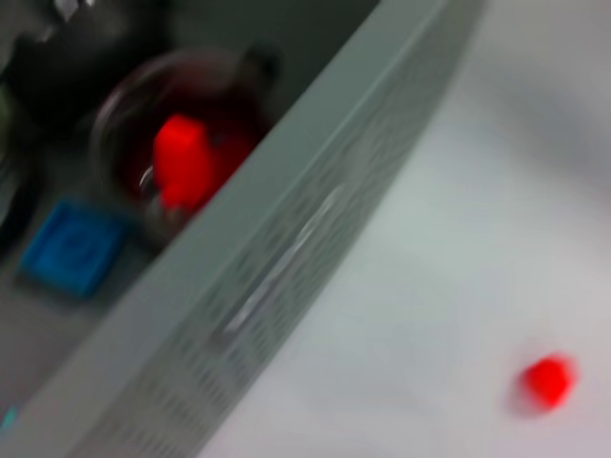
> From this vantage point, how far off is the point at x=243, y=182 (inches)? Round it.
It's about 5 in away.
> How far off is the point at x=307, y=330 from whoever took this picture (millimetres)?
I'd say 259 mm.
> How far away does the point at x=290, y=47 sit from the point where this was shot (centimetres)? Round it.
31 cm, roughly.
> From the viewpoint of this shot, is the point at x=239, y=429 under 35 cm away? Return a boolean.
True
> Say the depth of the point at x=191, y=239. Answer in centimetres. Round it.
Looks like 12 cm.
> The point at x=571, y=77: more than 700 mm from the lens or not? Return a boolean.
False
